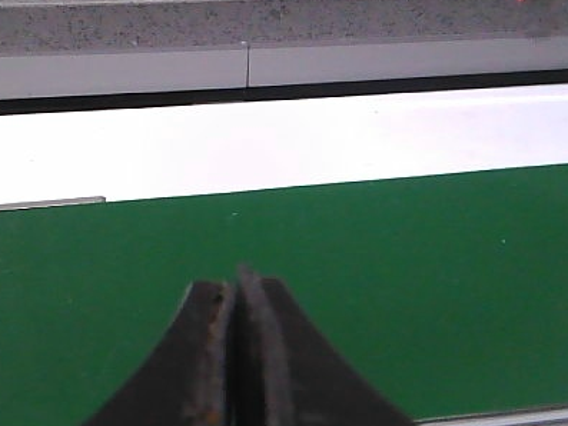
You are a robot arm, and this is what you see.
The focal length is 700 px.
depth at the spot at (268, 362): 91mm
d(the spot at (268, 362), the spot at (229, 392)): 15mm
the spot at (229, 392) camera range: 104mm
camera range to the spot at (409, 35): 557mm
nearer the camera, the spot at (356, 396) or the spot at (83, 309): the spot at (356, 396)
